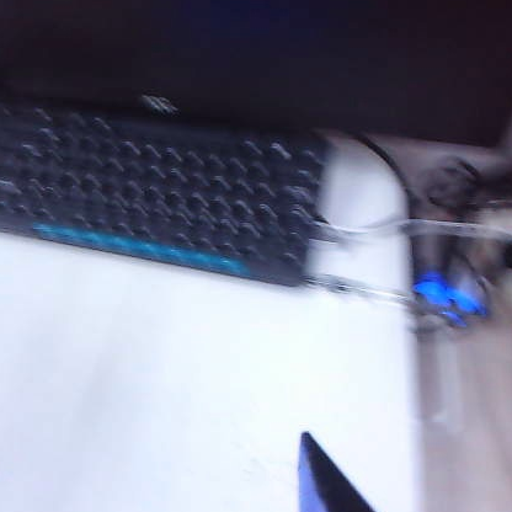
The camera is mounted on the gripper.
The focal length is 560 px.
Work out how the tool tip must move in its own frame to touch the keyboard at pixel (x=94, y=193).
left by 87 millimetres / down by 147 millimetres / forward by 357 millimetres

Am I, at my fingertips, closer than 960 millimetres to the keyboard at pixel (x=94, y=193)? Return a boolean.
true

